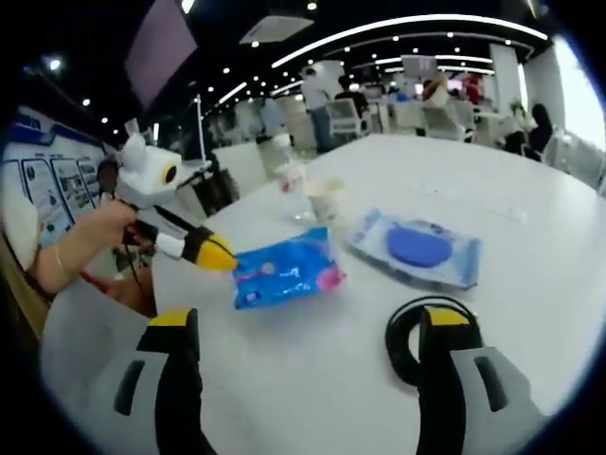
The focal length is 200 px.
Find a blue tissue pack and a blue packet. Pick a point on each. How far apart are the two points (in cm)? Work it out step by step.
Blue tissue pack: at (430, 253), depth ≈ 24.6 cm
Blue packet: at (294, 275), depth ≈ 22.2 cm
Difference in the image plane ≈ 19.1 cm
Depth difference = 24.6 - 22.2 = 2.4 cm
Straight-line distance = √(difference in the image plane² + depth difference²) = √(19.1² + 2.4²) = 19.3 cm
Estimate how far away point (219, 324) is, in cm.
24.2
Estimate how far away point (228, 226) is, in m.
0.487
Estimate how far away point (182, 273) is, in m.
0.363
